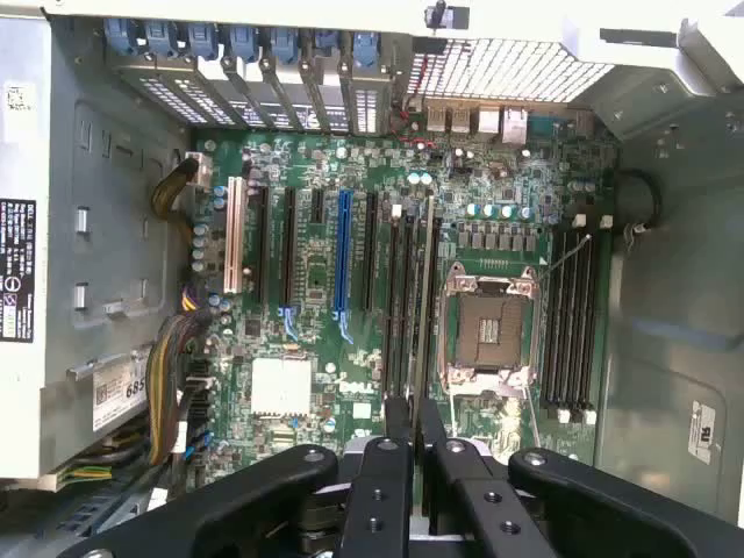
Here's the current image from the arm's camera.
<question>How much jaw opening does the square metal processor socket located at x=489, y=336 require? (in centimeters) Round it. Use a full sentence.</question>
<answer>The real width of the square metal processor socket located at x=489, y=336 is roughly 5 cm.</answer>
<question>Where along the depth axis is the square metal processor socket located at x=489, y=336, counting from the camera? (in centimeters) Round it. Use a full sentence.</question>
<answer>Seen from the camera, the square metal processor socket located at x=489, y=336 lies at a depth of 35 cm.</answer>
